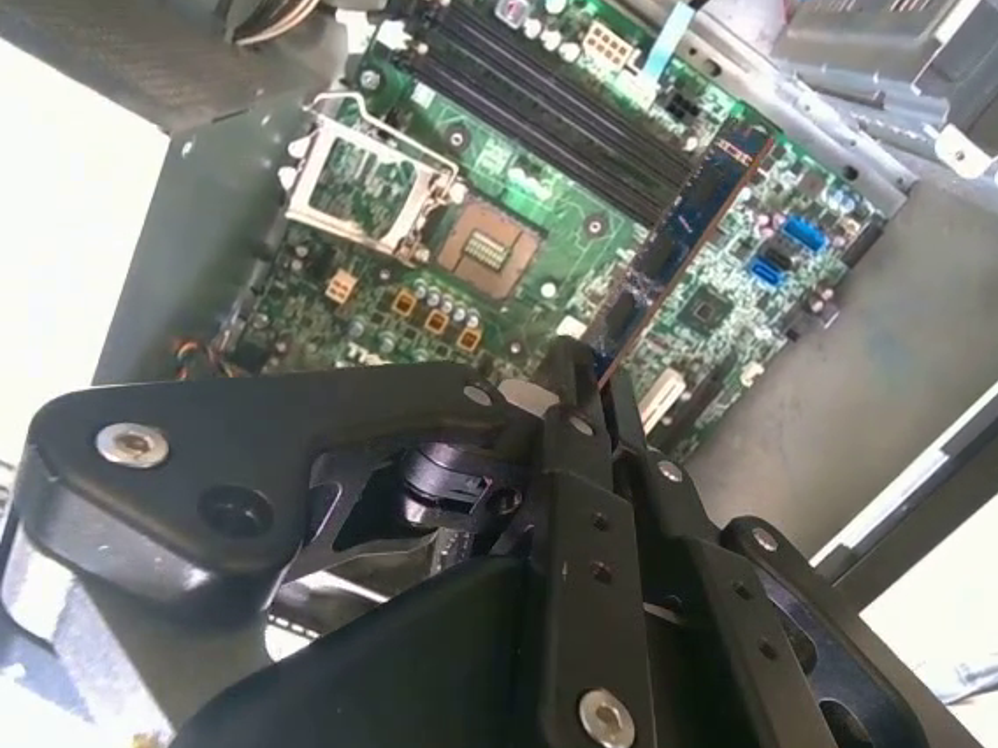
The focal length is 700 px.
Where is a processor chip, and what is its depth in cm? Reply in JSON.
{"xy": [489, 248], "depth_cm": 33.8}
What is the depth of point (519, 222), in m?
0.33
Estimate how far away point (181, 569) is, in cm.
6.4
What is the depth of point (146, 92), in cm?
19.3
